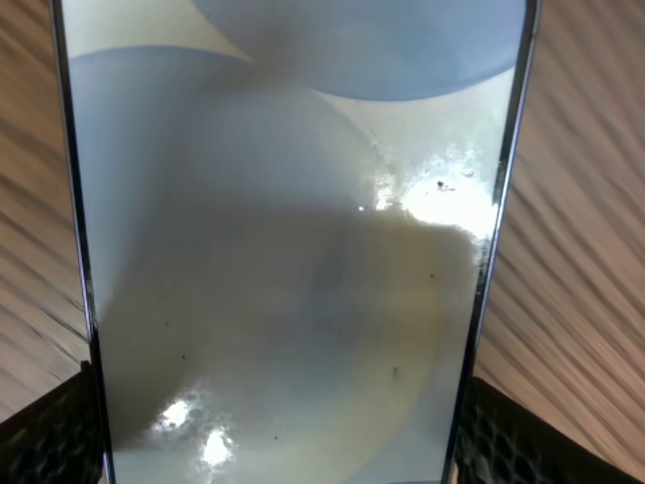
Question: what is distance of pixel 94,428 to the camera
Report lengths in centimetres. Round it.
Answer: The camera is 8 centimeters from pixel 94,428.

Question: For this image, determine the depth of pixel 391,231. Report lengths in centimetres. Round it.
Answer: I'd estimate 8 centimeters.

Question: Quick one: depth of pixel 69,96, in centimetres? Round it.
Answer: The camera is 7 centimeters from pixel 69,96.

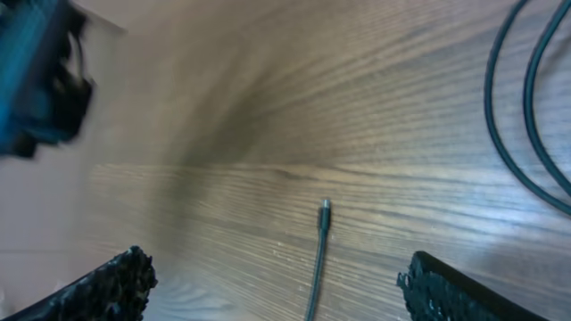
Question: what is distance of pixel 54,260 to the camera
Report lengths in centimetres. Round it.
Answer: The camera is 72 centimeters from pixel 54,260.

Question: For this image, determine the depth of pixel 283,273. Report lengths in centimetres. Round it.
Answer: I'd estimate 29 centimeters.

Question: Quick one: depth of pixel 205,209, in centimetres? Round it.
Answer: The camera is 40 centimeters from pixel 205,209.

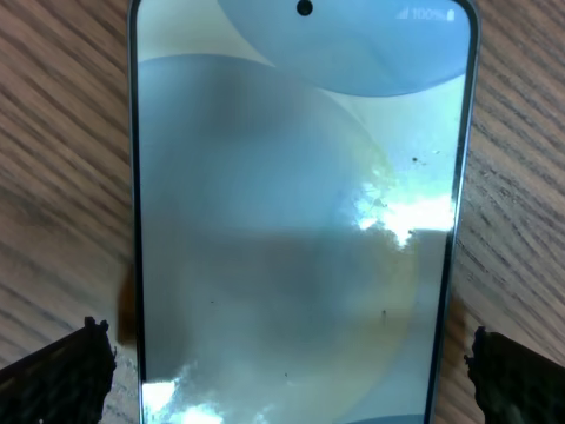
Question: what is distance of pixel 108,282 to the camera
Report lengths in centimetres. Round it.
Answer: The camera is 10 centimeters from pixel 108,282.

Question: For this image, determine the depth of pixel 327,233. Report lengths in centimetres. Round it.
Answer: I'd estimate 9 centimeters.

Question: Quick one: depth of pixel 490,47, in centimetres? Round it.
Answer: The camera is 9 centimeters from pixel 490,47.

